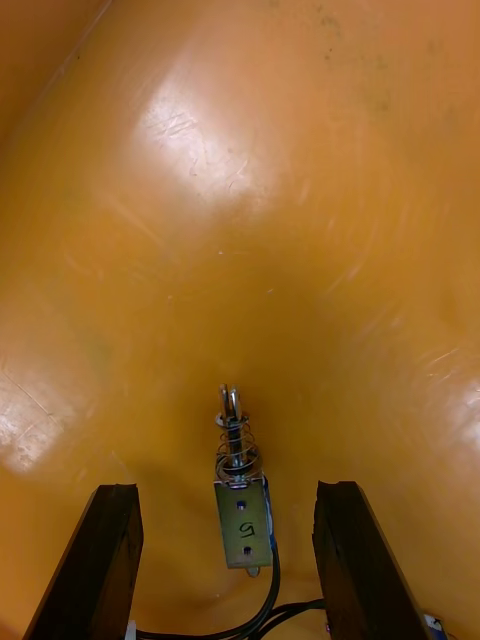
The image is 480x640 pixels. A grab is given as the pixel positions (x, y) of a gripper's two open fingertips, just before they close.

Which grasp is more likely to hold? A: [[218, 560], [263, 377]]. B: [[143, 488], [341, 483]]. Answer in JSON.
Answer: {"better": "B", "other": "slips"}

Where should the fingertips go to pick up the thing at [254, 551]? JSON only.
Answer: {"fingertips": [[178, 472], [302, 461]]}

